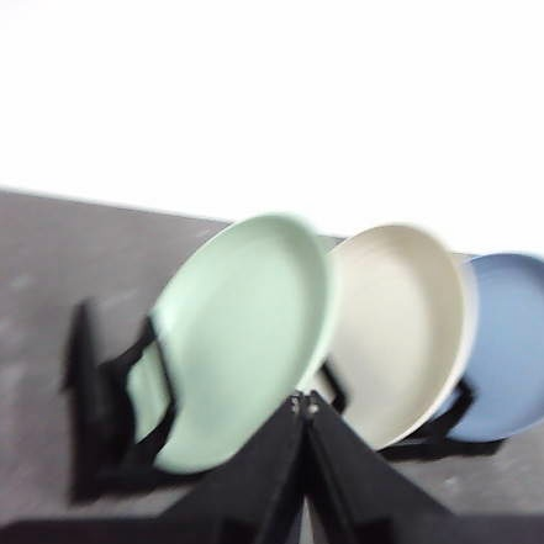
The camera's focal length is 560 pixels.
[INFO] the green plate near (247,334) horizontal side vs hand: left
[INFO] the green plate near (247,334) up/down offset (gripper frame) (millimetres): down by 105
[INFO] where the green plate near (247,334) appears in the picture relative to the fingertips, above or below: above
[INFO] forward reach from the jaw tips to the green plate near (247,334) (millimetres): 284
